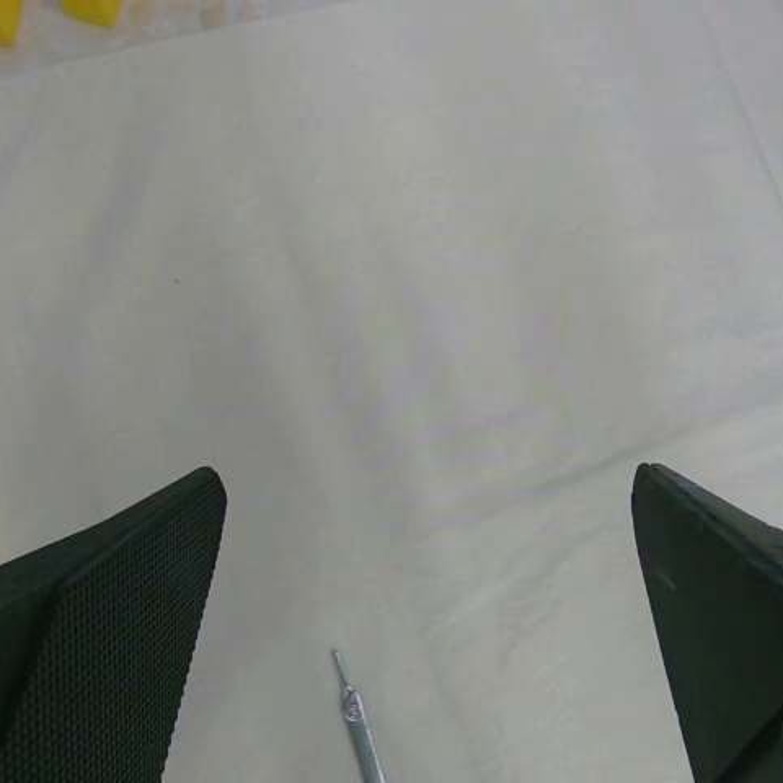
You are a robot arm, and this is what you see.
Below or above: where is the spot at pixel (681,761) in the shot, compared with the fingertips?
Below
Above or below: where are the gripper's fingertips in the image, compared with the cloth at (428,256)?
Below
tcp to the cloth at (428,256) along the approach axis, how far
Roughly 22.2 cm
